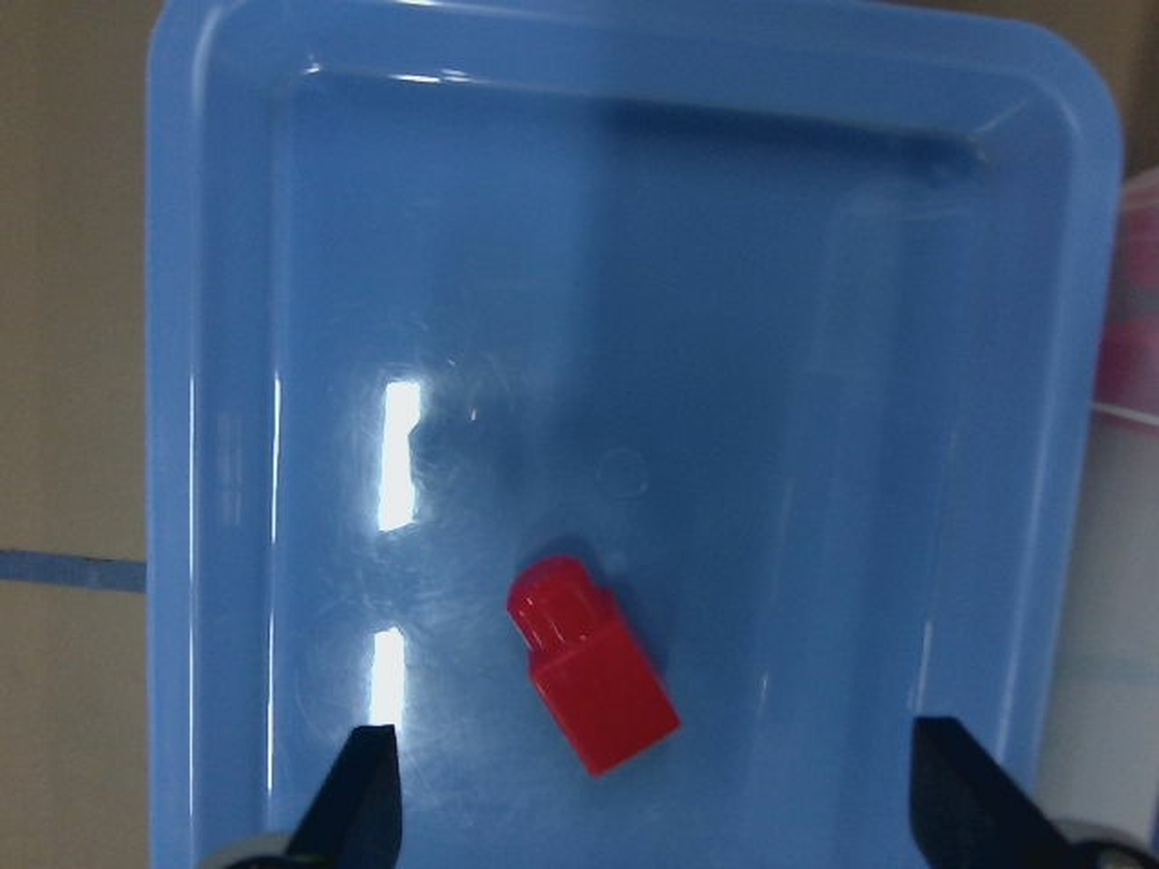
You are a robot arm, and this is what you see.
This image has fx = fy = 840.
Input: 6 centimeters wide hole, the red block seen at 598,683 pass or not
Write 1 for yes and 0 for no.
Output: 1
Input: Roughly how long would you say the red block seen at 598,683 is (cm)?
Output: Roughly 6.1 centimeters.
